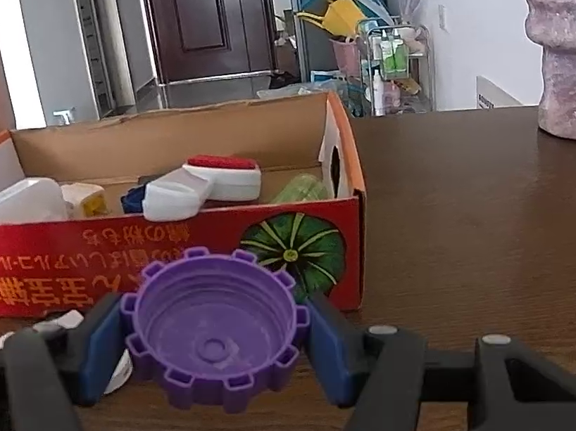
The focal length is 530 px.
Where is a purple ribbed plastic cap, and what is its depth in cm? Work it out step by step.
Pixel: (217, 339)
Edge pixels: (126, 323), (301, 336)
Size in pixels = √((301 - 126)² + (336 - 323)²) = 175 px
Real size ≈ 4.2 cm
Distance from the camera = focal length · real size / size in pixels = 530 · 4.2 / 175 = 12.7 cm
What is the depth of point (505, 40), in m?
1.129
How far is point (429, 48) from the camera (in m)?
1.906
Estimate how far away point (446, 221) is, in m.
0.350
